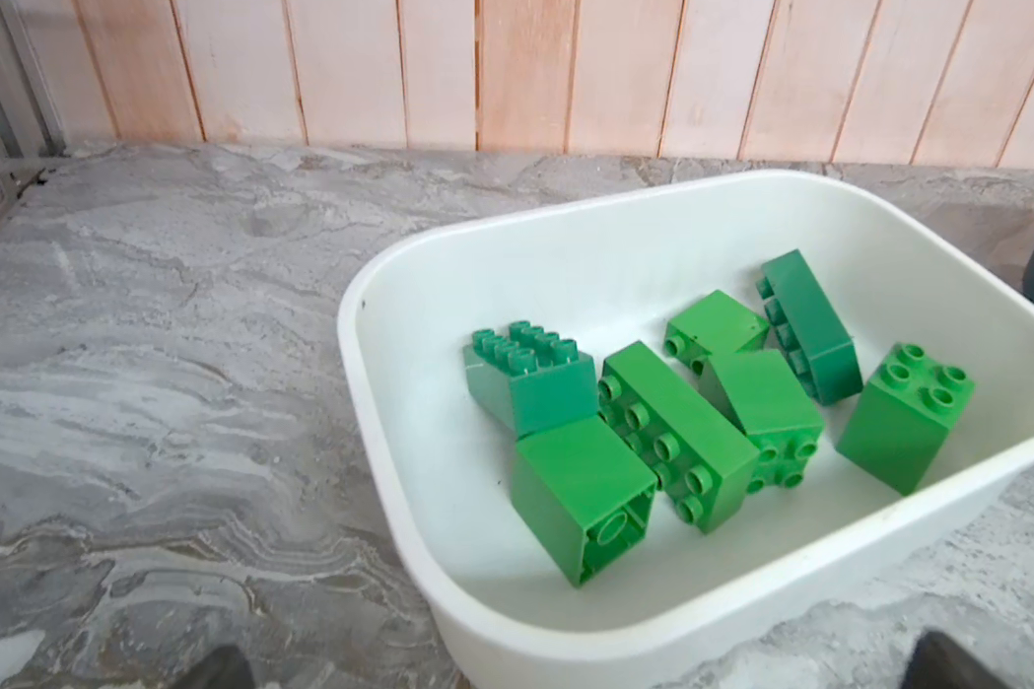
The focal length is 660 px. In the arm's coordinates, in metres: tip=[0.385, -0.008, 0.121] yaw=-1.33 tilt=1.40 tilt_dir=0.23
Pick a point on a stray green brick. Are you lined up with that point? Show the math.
Stray green brick: at (916, 397)
Spot straight below the gripper: below the picture
Gap right in the picture ~ 0.134 m
Gap up in the picture ~ 0.129 m
Picture right, in the arm's axes = (cos(yaw), sin(yaw)) = (cos(-1.33), sin(-1.33)) = (0.238, -0.971)
Picture up, in the arm's axes = (-sin(yaw), cos(yaw)) = (0.971, 0.238)
Move = gap right * picture right + gap up * picture up = 0.134 * (0.238, -0.971) + 0.129 * (0.971, 0.238) = (0.157, -0.099) m
Target = tip + move = (0.385, -0.008) + (0.157, -0.099) = (0.542, -0.107) m
Distance to move = sqrt(0.157**2 + (-0.099)**2) = 0.186 m
Lined up (within 0.02 m)? 0.186 >= 0.02, so no
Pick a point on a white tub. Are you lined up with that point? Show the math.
White tub: at (593, 266)
Spot straight below the gripper: below the picture
Gap right in the picture ~ 0.016 m
Gap up in the picture ~ 0.198 m
Picture right, in the arm's axes = (cos(yaw), sin(yaw)) = (cos(-1.33), sin(-1.33)) = (0.238, -0.971)
Picture up, in the arm's axes = (-sin(yaw), cos(yaw)) = (0.971, 0.238)
Move = gap right * picture right + gap up * picture up = 0.016 * (0.238, -0.971) + 0.198 * (0.971, 0.238) = (0.196, 0.032) m
Target = tip + move = (0.385, -0.008) + (0.196, 0.032) = (0.581, 0.024) m
Distance to move = sqrt(0.196**2 + 0.032**2) = 0.199 m
Lined up (within 0.02 m)? 0.199 >= 0.02, so no
